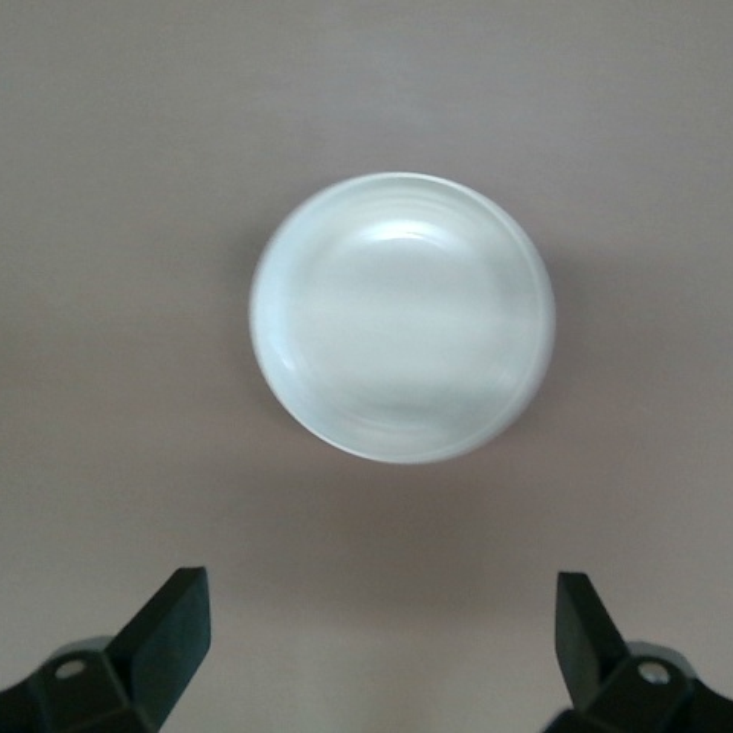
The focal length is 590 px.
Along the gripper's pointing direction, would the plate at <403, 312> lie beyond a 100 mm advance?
yes
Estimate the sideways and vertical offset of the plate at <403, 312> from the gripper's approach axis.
3 mm to the left, 70 mm up
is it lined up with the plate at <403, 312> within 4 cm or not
no
